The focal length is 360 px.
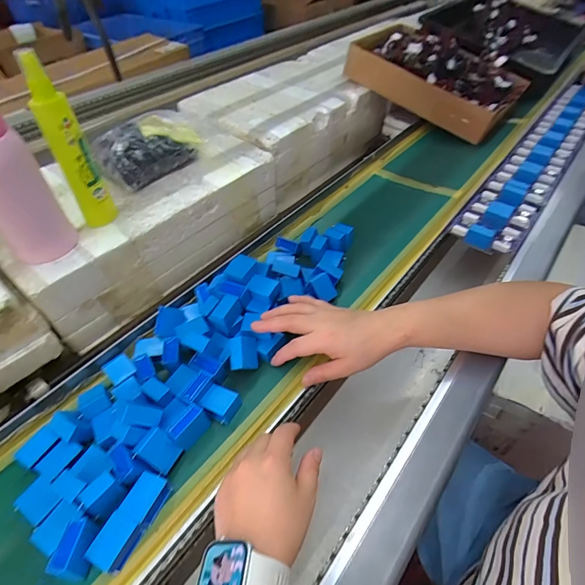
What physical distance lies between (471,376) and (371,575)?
0.724 ft

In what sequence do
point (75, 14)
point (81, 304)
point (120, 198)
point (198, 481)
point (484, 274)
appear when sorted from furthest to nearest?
point (75, 14) → point (484, 274) → point (120, 198) → point (81, 304) → point (198, 481)

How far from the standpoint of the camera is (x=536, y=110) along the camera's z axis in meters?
0.903

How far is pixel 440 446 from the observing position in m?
0.357

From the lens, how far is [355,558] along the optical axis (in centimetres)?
29.4

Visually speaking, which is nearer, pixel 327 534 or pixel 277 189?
pixel 327 534

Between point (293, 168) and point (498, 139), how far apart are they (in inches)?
18.62

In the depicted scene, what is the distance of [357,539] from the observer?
306 mm

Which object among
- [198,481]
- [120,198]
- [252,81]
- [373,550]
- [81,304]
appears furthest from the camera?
[252,81]

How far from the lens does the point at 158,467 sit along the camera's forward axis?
33.2cm

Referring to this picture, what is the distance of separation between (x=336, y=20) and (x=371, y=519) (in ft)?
7.050

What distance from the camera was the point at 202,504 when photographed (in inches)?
13.04

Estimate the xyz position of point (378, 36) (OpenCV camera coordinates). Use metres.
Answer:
(0.223, -0.664, 0.936)

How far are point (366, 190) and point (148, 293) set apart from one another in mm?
428

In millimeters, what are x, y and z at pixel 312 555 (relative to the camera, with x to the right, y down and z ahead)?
(21, 284, 390)

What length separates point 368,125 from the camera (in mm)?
929

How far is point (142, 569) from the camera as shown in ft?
0.984

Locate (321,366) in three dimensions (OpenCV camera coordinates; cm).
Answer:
(3.2, 8.1, 39.4)

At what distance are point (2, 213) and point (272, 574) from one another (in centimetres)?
46.0

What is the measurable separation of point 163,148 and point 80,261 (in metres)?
0.225

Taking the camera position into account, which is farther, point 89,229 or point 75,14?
point 75,14

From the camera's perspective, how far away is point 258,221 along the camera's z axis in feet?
2.340

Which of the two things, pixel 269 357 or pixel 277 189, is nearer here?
pixel 269 357
